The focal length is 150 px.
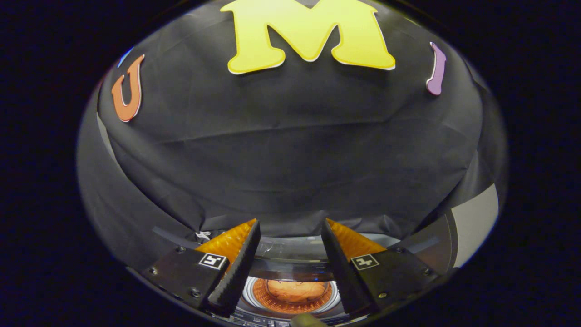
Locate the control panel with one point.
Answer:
[261,321]

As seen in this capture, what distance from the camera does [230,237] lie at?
10.2cm

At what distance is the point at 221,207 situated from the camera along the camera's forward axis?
2.365 feet

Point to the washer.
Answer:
(290, 273)

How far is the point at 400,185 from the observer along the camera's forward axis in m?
0.610

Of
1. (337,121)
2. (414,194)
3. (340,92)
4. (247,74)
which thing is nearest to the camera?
(247,74)

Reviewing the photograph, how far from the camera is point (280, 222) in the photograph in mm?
848

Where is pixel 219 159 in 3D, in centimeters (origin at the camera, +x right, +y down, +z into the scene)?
(-24.7, -2.0, 43.9)

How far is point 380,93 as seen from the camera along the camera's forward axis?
0.282 metres

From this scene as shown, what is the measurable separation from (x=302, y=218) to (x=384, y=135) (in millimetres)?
681

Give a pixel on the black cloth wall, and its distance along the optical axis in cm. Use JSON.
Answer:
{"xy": [290, 150], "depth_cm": 41.9}

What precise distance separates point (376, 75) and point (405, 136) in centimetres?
27.6

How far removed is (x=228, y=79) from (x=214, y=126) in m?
0.156

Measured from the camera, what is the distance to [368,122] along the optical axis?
35.3 centimetres

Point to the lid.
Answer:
(290, 250)

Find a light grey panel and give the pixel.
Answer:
[474,222]

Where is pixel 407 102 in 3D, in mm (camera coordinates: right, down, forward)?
(337, -213, 295)

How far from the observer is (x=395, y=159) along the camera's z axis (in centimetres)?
47.4

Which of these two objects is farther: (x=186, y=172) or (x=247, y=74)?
(x=186, y=172)

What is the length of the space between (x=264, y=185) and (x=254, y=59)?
48.2 centimetres

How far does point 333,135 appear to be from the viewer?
15.09 inches

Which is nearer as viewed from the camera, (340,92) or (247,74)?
(247,74)

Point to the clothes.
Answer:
(292, 290)
